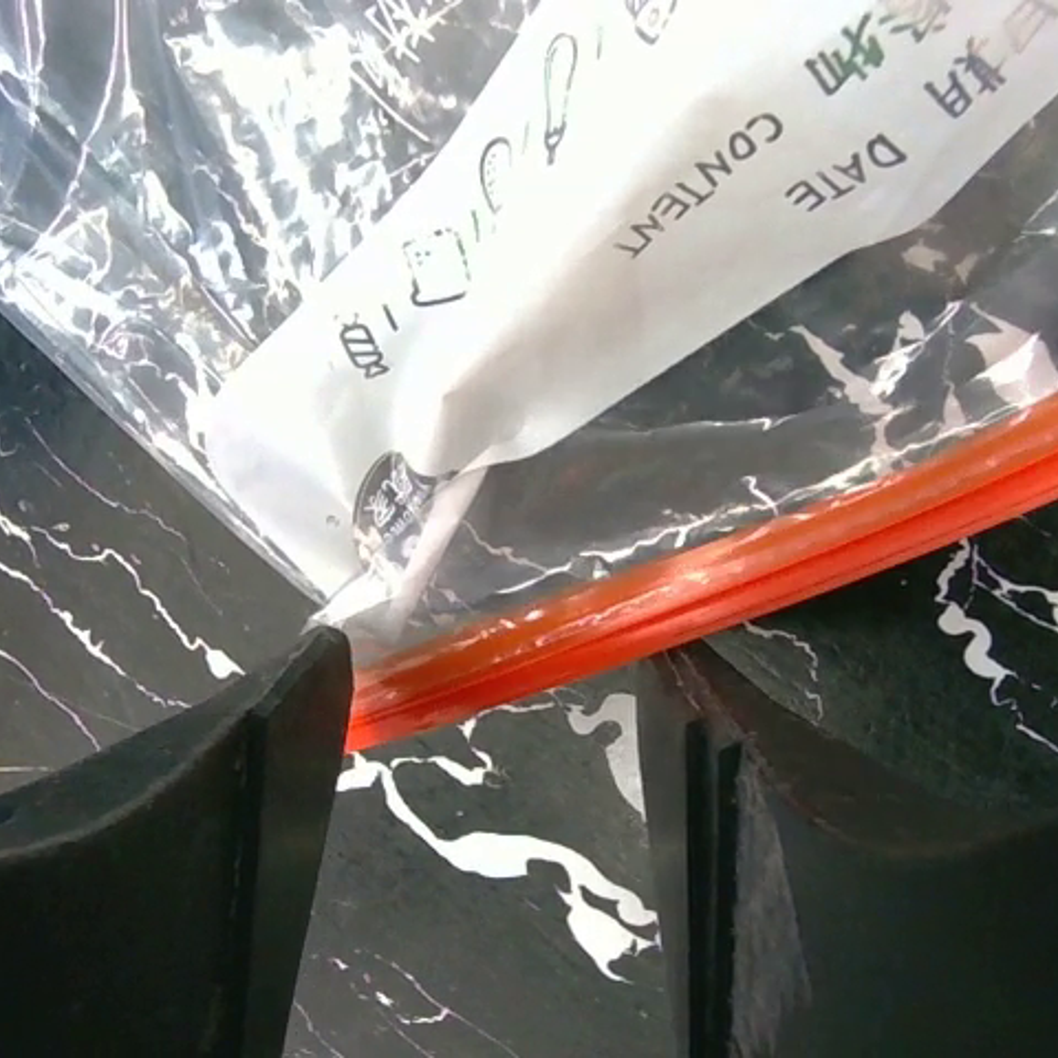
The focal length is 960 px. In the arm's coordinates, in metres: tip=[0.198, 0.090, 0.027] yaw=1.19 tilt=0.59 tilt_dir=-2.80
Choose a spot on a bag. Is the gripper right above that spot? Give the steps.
Bag: at (609, 309)
Going straight down, the gripper lands at: (490, 648)
Error right in the picture ≈ 0.015 m
Error up in the picture ≈ 0.053 m
Picture right, in the arm's axes = (cos(yaw), sin(yaw)) = (cos(1.19), sin(1.19)) = (0.372, 0.928)
Picture up, in the arm's axes = (-sin(yaw), cos(yaw)) = (-0.928, 0.372)
Move = error right * picture right + error up * picture up = 0.015 * (0.372, 0.928) + 0.053 * (-0.928, 0.372) = (-0.044, 0.034) m
Goal = tip + move = (0.198, 0.090) + (-0.044, 0.034) = (0.154, 0.124) m
Length of the move = sqrt((-0.044)^2 + 0.034^2) = 0.056 m
Lined up (within 0.02 m)? 0.056 >= 0.02, so no
